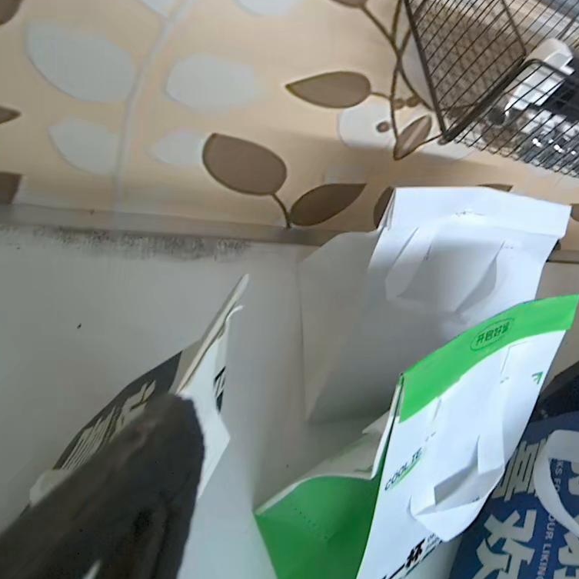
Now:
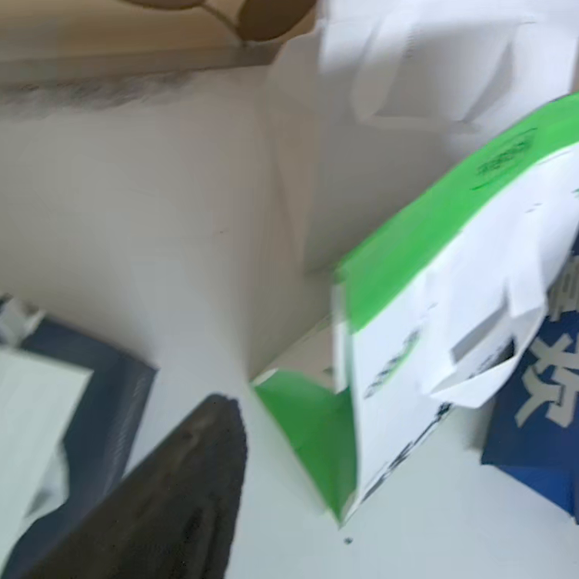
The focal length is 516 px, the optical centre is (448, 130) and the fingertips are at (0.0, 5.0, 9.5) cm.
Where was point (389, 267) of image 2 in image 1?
[423, 385]
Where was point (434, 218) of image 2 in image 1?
[448, 363]
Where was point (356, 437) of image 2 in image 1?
[367, 528]
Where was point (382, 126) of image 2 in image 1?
[401, 305]
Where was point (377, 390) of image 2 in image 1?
[391, 488]
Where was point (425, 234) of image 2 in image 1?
[443, 371]
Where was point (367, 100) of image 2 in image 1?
[395, 285]
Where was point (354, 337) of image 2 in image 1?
[395, 427]
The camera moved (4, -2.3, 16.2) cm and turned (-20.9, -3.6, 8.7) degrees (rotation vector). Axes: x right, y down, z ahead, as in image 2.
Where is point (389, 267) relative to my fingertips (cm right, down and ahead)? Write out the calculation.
In image 1: (423, 385)
Lens distortion: small
Without the rotation = (423, 385) rotated by (20.9, 3.6, -8.7) degrees = (478, 178)
Shift in x = 478 - 389 = 89 px
Pixels from centre = 478 - 448 = 30 px
Depth = (focal length × move right - pixels from centre × move ahead) / shift = (516 × 4 - 30 × 16.2) / 89 = (2064 - 486) / 89 = 1578 / 89 = 17.7 cm
Right of the camera ≈ -2.0 cm
Down from the camera ≈ 4.4 cm
From the fingertips = (right, down, depth) - fingertips = (-2.0, 4.4, 17.7) - (0.0, 5.0, 9.5) = (-2.0, -0.6, 8.2) cm
Would the fingertips close on that exact spot? no
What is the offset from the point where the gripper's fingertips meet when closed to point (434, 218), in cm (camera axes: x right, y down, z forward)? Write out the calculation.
In image 1: (448, 363)
Lens distortion: small, but non-square pixels can throw off triangulation
Depth by eye ≈ 20.0 cm
Right of the camera ≈ -0.5 cm
Down from the camera ≈ 3.2 cm
From the fingertips = (right, down, depth) - fingertips = (-0.5, 3.2, 20.0) - (0.0, 5.0, 9.5) = (-0.5, -1.8, 10.5) cm
Would the fingertips close on that exact spot? no
